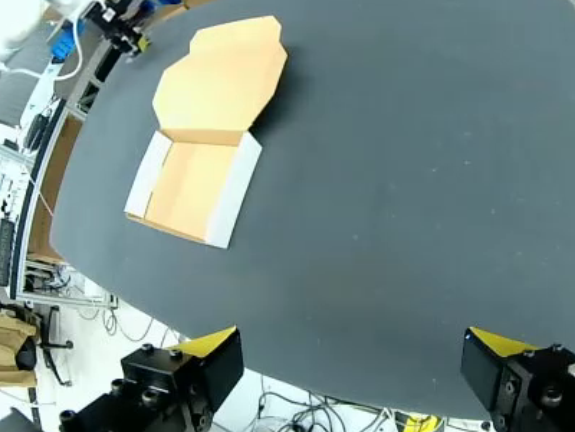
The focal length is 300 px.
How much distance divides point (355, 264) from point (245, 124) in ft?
0.719

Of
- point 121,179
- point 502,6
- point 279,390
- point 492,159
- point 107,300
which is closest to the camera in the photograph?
point 492,159

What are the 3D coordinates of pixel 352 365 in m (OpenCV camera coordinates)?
(0.062, 0.153, 0.279)

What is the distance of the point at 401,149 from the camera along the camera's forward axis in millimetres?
318

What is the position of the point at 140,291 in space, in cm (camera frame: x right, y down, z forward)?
(-24.4, 11.5, 43.9)

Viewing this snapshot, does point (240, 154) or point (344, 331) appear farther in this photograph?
point (240, 154)

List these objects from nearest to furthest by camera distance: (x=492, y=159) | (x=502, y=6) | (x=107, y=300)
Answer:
(x=492, y=159)
(x=502, y=6)
(x=107, y=300)

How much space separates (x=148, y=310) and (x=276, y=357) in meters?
0.231

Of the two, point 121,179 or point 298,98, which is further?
point 121,179

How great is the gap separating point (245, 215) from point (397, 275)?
20.0 centimetres

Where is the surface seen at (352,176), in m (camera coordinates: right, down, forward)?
(0.073, -0.045, 0.334)

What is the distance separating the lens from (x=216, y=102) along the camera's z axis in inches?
15.85

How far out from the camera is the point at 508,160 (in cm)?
26.2

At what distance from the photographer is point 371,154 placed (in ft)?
1.090

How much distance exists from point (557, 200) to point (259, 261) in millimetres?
348

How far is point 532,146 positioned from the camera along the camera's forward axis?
0.251m

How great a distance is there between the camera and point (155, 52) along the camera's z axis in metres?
0.662

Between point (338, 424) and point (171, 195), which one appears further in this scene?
point (338, 424)

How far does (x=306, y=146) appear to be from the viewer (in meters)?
0.371

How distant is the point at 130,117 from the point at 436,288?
0.681 m

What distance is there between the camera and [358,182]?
32.9 cm

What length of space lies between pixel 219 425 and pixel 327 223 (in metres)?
1.135

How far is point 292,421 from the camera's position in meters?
0.896
